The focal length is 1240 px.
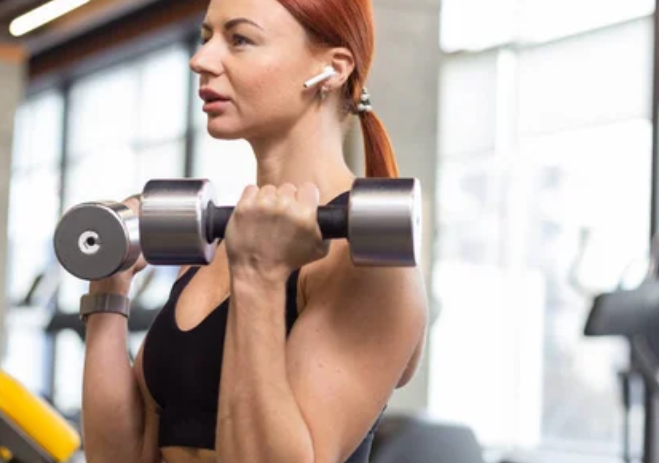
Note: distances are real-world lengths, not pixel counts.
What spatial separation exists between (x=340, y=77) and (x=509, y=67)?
7.03 m

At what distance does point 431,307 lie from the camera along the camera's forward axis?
6100 mm

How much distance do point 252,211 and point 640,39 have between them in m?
6.33

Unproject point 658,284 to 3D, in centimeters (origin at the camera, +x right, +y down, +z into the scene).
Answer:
(125, 20, 475)

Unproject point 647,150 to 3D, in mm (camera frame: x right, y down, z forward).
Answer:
(1793, -455, 7062)

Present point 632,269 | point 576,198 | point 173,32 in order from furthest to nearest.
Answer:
point 173,32 → point 576,198 → point 632,269

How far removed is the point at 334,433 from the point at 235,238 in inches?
8.5

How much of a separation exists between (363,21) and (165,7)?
9.93 metres

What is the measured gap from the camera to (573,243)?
25.2ft

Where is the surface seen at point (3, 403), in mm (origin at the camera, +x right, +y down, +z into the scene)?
(-643, 339, 2434)

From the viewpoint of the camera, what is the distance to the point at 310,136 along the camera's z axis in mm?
1418

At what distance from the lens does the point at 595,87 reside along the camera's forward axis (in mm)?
7504

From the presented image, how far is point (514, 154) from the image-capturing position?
8.15 metres

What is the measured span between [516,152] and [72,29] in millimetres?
4653

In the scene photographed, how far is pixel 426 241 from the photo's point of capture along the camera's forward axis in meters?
5.58

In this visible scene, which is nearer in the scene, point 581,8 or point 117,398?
point 117,398

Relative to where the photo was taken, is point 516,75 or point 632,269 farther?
point 516,75

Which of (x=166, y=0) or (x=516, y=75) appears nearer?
(x=516, y=75)

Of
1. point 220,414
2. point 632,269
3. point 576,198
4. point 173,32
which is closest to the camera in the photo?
point 220,414

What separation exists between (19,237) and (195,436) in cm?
1299

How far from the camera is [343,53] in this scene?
1.40 m

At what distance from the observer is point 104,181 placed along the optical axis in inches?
479

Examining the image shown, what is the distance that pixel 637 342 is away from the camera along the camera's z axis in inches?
188
